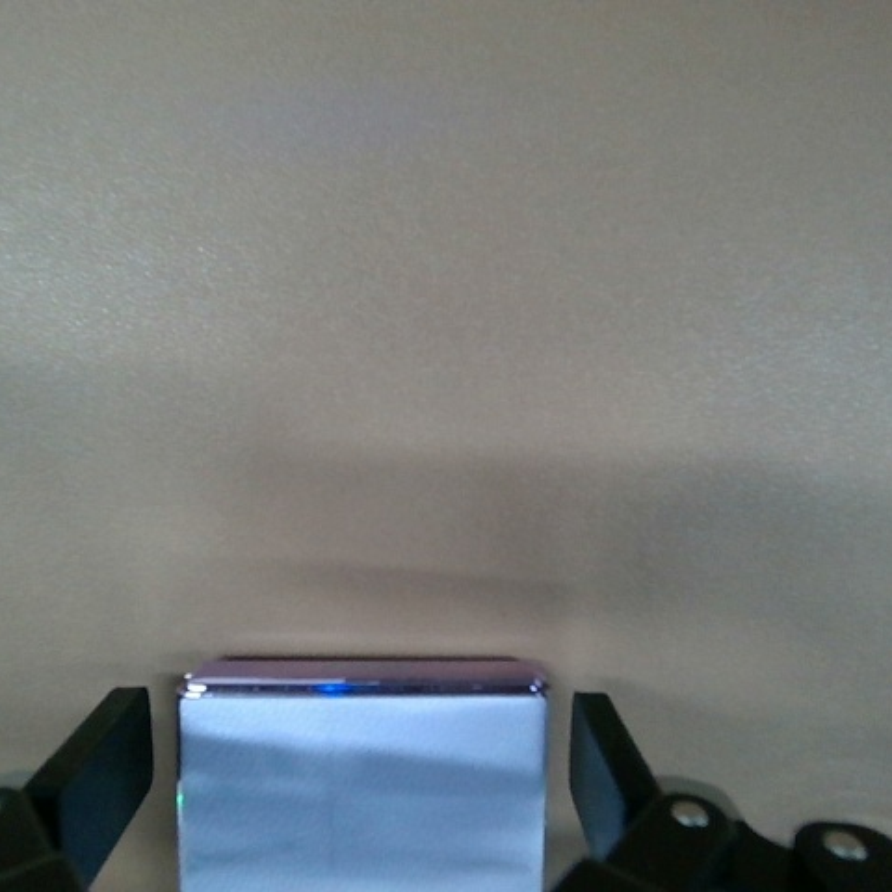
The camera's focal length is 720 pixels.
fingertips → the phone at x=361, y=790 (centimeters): 2.4
